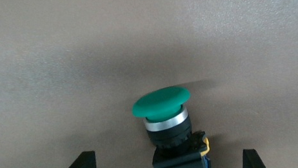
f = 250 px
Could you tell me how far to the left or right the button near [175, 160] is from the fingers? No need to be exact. Approximately 4 mm right.
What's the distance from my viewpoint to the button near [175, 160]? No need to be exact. Around 164 mm.
